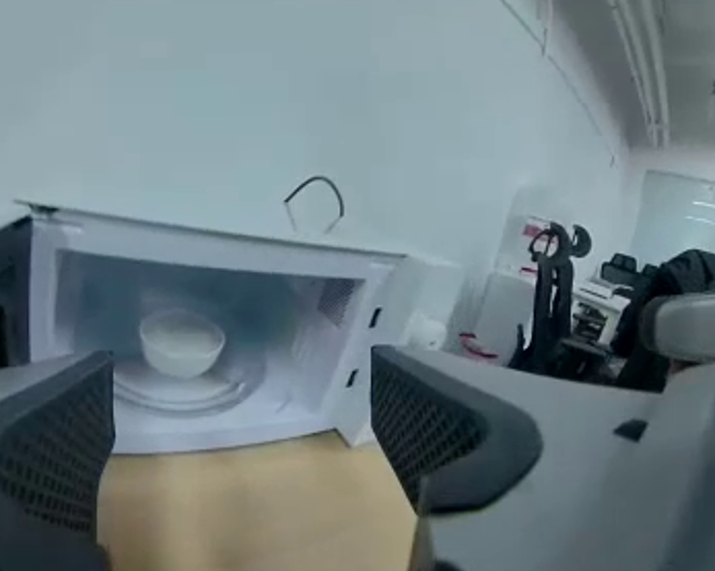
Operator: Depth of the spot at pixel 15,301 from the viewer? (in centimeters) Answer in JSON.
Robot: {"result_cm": 10.5}
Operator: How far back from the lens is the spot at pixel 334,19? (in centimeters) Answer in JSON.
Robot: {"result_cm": 66.6}
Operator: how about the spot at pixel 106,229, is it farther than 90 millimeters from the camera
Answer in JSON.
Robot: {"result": true}
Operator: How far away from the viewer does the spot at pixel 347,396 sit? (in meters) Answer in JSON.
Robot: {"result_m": 0.365}
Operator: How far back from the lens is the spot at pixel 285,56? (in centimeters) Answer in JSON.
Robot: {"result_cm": 62.4}
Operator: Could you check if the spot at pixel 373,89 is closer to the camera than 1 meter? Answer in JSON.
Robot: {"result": true}
